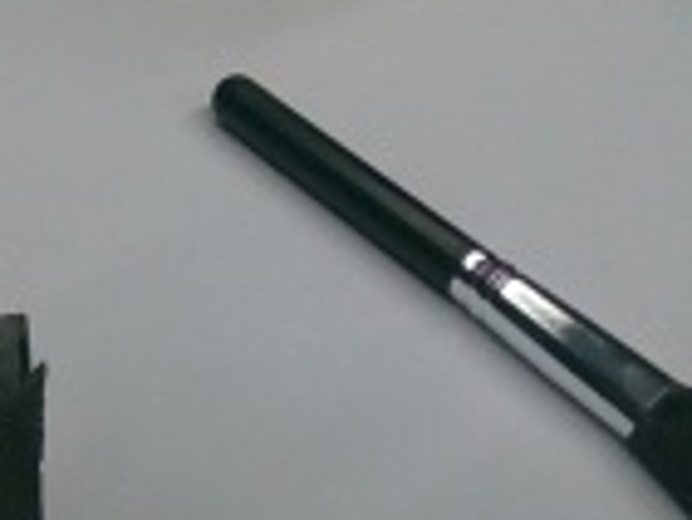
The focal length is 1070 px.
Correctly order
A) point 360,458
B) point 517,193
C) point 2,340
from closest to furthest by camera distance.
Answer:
point 2,340
point 360,458
point 517,193

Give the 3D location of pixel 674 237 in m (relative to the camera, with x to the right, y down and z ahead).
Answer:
(0.073, -0.005, 0.241)

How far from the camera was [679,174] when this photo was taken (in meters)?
0.260

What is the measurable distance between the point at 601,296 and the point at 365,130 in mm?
67

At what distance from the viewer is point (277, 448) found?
0.592 feet

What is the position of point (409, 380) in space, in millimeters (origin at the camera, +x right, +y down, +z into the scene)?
(12, 22, 197)

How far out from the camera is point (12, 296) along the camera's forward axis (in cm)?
19.5

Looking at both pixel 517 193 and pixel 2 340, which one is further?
pixel 517 193

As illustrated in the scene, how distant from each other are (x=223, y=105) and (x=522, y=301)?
81 millimetres

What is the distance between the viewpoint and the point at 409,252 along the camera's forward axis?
8.48 inches

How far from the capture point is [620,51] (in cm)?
29.5

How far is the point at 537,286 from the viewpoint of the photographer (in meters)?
0.208

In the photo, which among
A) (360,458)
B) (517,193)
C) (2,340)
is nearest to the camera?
(2,340)

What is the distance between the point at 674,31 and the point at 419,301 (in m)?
0.144

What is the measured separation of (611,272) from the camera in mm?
229

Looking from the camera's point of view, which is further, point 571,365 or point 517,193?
point 517,193

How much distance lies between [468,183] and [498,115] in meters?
0.029

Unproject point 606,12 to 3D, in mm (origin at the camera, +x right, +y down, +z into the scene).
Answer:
(74, -70, 310)

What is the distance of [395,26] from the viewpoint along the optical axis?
285 mm

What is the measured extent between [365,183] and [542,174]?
49 millimetres

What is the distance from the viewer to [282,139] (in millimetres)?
230

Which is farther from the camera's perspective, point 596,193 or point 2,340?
point 596,193

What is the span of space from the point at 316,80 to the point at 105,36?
2.07 inches
